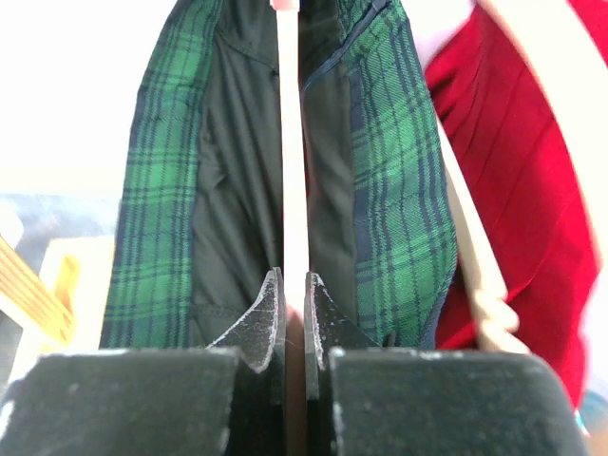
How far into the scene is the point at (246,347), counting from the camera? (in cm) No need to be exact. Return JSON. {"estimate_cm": 8}
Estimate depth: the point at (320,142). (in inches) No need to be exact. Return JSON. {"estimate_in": 9}
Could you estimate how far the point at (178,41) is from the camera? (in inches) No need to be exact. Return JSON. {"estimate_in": 10}
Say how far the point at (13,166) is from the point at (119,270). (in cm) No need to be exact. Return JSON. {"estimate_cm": 56}
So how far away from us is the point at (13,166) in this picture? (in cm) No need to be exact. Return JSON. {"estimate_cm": 61}
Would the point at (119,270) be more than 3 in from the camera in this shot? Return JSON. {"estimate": true}
